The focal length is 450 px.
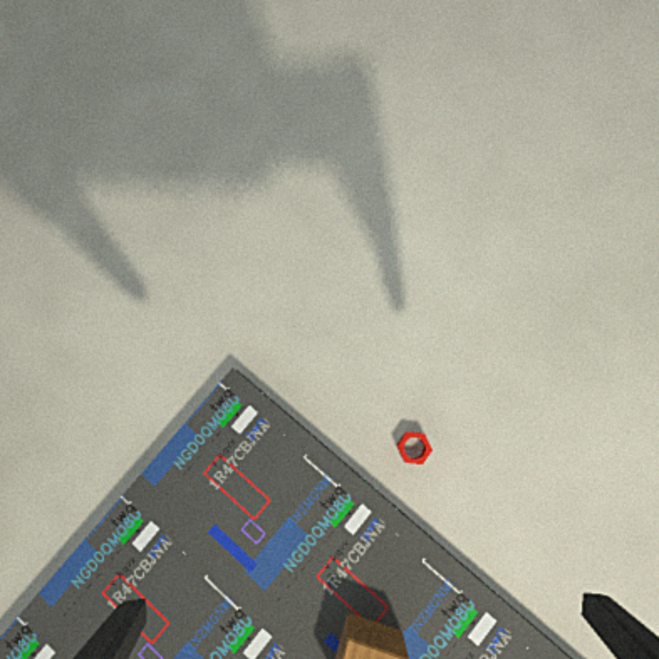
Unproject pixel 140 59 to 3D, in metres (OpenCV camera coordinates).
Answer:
(-0.099, -0.140, 0.240)

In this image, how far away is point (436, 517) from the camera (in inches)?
7.49

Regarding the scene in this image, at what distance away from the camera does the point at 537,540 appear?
0.614 feet

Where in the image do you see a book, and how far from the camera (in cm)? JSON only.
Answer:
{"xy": [265, 634], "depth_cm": 17.5}

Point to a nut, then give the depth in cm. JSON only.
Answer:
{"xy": [425, 448], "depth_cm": 19.1}

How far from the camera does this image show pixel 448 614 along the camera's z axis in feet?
0.572

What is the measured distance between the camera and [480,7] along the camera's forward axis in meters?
0.238

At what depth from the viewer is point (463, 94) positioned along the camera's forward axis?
0.228 m

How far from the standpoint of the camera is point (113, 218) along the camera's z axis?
0.223 metres

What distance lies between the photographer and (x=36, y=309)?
0.706 ft

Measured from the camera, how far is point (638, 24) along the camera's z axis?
0.762 ft
